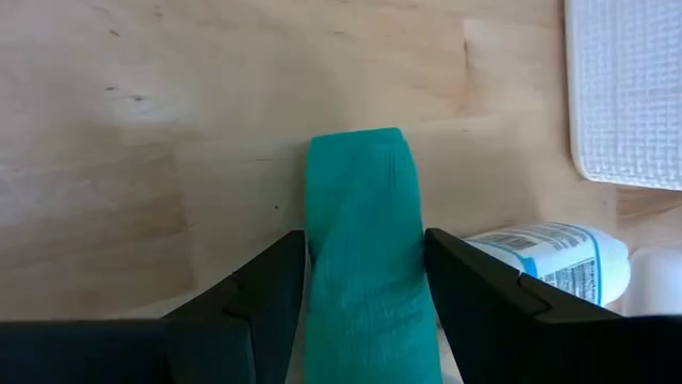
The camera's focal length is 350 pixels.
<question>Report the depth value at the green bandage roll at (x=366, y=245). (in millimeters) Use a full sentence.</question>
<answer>The distance between the lens and the green bandage roll at (x=366, y=245) is 100mm.</answer>
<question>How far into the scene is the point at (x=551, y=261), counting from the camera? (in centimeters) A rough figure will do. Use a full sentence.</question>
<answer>Seen from the camera, the point at (x=551, y=261) lies at a depth of 13cm.</answer>
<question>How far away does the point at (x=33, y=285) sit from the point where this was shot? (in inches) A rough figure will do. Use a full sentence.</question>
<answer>In camera coordinates, the point at (x=33, y=285) has a depth of 3in.</answer>
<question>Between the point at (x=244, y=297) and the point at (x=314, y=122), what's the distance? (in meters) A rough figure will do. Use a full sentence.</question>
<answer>The Euclidean distance from the point at (x=244, y=297) to the point at (x=314, y=122) measures 0.07m.</answer>
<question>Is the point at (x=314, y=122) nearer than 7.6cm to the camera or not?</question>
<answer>no</answer>
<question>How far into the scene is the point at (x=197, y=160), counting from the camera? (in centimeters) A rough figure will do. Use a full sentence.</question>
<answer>The point at (x=197, y=160) lies at roughly 10cm from the camera.</answer>
